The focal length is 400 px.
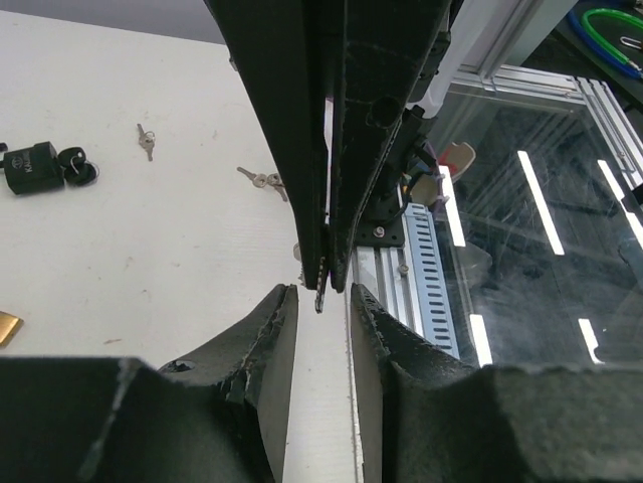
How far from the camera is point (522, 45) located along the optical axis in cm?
73.7

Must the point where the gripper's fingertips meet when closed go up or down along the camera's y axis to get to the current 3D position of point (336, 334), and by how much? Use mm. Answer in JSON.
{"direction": "down", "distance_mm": 77}

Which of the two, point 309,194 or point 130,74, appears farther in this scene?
point 130,74

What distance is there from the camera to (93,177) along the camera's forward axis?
1.501 feet

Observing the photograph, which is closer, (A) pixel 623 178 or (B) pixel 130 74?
(B) pixel 130 74

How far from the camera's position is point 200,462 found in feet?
0.15

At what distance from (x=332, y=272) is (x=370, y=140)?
0.06m

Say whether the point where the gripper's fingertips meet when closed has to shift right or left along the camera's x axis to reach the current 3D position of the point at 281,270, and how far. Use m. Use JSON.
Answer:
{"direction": "left", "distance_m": 0.046}

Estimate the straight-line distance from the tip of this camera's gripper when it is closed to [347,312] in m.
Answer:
0.30

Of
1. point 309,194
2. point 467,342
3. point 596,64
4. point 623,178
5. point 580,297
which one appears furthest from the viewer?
point 596,64

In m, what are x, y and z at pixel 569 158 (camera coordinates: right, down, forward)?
(0.418, -0.147, 0.659)

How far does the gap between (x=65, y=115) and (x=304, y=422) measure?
476mm

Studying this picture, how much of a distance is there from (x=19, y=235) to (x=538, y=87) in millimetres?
859

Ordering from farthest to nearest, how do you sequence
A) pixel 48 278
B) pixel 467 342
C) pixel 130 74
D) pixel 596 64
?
pixel 596 64, pixel 130 74, pixel 467 342, pixel 48 278

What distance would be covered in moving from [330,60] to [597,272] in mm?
592

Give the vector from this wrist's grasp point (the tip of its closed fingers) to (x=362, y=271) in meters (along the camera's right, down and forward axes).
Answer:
(0.048, 0.013, 0.322)

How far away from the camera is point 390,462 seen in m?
0.07

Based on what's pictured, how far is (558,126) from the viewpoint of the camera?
699 mm

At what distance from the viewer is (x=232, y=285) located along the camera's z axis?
428mm

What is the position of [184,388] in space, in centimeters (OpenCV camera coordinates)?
(-1.4, 1.5, 4.1)

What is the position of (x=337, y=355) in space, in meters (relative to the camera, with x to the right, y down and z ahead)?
(0.016, 0.115, 0.412)

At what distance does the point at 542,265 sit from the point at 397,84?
1.703 ft

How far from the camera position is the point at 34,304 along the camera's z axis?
0.38 meters

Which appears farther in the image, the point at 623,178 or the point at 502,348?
the point at 623,178

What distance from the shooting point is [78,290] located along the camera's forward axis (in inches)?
15.52

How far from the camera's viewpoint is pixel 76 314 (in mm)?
382

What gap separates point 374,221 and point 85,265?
0.33 m
